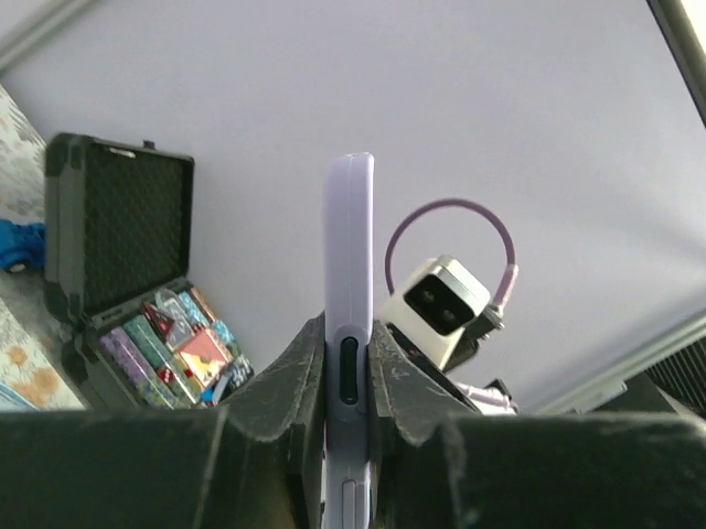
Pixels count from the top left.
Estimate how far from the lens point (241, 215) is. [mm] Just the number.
845
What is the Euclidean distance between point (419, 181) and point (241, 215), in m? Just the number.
0.320
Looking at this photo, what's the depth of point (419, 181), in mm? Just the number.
822
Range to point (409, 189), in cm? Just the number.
82.5
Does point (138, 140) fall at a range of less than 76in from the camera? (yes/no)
Yes.
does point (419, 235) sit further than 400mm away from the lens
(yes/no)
Yes.
